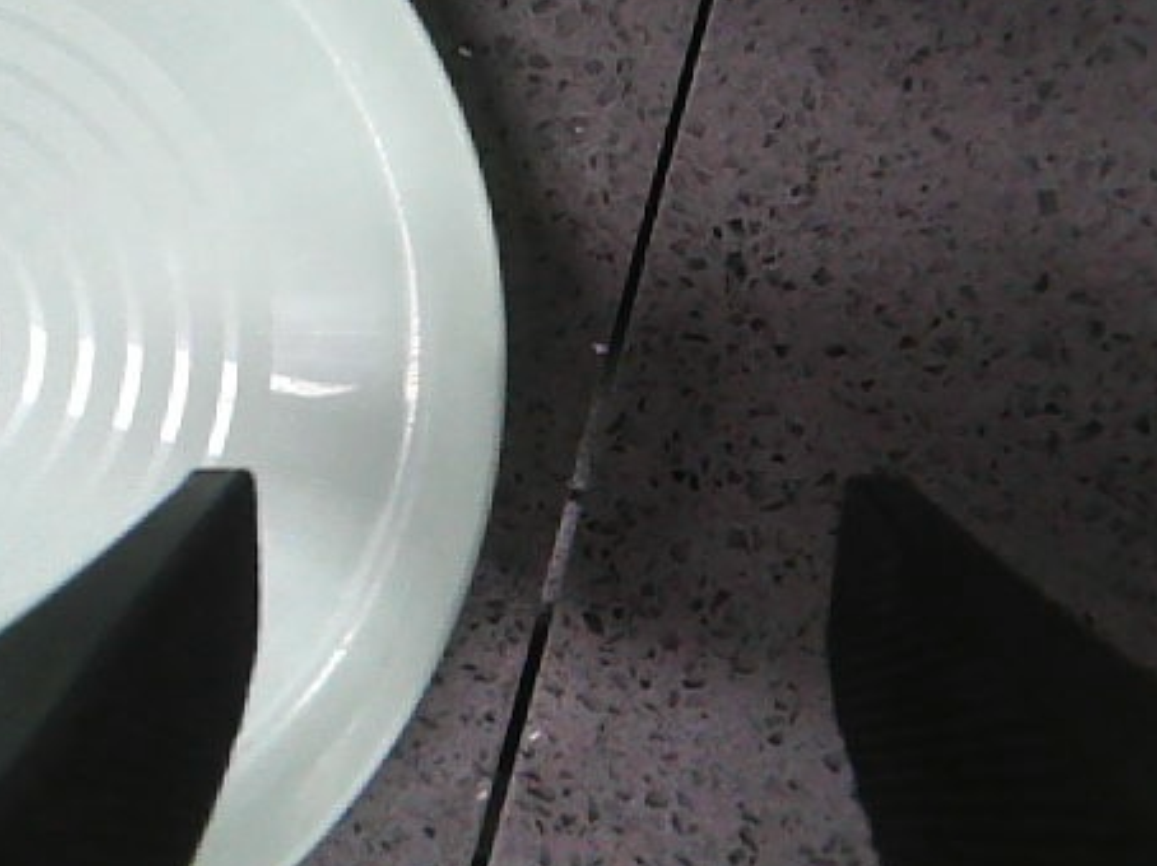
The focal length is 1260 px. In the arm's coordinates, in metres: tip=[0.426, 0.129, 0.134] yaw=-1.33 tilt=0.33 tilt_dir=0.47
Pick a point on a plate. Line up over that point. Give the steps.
Plate: pixel (115, 207)
Going straight down, the gripper lands at: (576, 437)
Gap right in the image ~ -0.066 m
Gap up in the image ~ 0.032 m
Image right, in the arm's axes = (cos(yaw), sin(yaw)) = (cos(-1.33), sin(-1.33)) = (0.238, -0.971)
Image up, in the arm's axes = (-sin(yaw), cos(yaw)) = (0.971, 0.238)
Move = gap right * image right + gap up * image up = -0.066 * (0.238, -0.971) + 0.032 * (0.971, 0.238) = (0.015, 0.072) m
Goal = tip + move = (0.426, 0.129) + (0.015, 0.072) = (0.441, 0.201) m
Distance to move = sqrt(0.015**2 + 0.072**2) = 0.074 m
Lined up before moving (within 0.02 m)? 0.074 >= 0.02, so no
